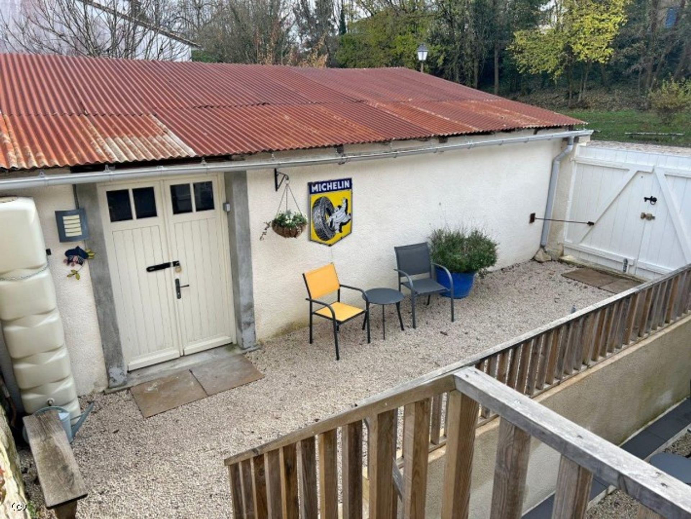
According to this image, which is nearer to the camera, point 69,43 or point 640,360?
point 640,360

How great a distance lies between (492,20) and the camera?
22.5 m

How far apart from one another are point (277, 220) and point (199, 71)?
3.38 m

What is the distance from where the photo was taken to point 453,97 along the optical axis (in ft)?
29.9

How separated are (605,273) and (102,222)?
788 cm

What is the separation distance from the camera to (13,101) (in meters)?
5.44

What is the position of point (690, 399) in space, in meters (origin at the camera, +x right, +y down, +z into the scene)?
(4.11, 1.66, 5.93)

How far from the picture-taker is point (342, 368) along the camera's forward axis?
5699 millimetres

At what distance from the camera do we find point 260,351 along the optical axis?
610 cm

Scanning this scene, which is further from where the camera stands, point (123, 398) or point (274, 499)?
point (123, 398)

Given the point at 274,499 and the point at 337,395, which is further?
the point at 337,395

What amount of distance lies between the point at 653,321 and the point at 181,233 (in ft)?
16.5

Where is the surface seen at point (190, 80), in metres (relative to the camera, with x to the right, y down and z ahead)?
(-2.23, -2.57, 7.16)

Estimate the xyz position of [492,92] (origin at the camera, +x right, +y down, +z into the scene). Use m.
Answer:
(7.24, -8.24, 24.50)

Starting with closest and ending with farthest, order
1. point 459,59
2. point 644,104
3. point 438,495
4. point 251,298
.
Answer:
1. point 438,495
2. point 251,298
3. point 644,104
4. point 459,59

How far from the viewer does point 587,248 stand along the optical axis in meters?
9.04

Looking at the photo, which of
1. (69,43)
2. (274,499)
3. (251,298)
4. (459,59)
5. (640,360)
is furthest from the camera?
(459,59)

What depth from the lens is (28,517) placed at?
292 centimetres

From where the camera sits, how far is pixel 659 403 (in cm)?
552

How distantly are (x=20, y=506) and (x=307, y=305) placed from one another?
4.14m

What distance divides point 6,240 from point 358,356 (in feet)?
12.2

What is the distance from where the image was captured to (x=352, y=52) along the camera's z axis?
2409 centimetres

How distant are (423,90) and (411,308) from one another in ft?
14.5
